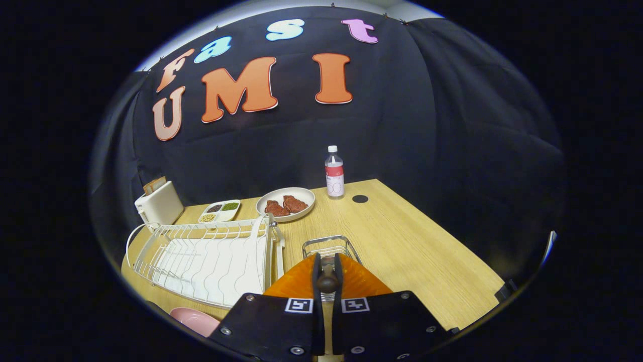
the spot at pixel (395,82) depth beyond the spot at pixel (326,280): 18.6 inches.
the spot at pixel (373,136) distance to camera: 26.2 inches.
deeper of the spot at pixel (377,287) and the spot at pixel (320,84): The spot at pixel (320,84).
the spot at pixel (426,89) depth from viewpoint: 22.2 inches.
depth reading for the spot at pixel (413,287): 7.5 inches.
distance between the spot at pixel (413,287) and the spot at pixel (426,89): 36.3 inches.
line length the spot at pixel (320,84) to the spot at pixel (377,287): 27.8 inches.
